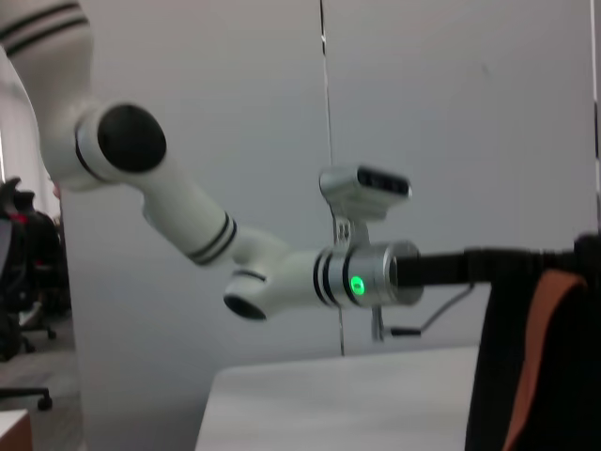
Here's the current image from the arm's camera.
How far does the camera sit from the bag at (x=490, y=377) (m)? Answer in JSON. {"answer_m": 0.374}
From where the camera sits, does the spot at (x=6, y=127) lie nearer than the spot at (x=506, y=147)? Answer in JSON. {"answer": false}
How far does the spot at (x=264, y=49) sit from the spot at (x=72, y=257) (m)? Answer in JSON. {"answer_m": 0.413}
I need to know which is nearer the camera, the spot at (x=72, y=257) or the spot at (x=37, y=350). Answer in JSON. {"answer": "spot at (x=72, y=257)"}
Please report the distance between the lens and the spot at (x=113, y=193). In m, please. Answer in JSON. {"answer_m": 0.833}
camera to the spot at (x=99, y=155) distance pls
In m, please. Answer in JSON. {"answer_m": 0.441}
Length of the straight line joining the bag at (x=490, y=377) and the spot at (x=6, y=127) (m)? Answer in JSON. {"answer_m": 3.653}
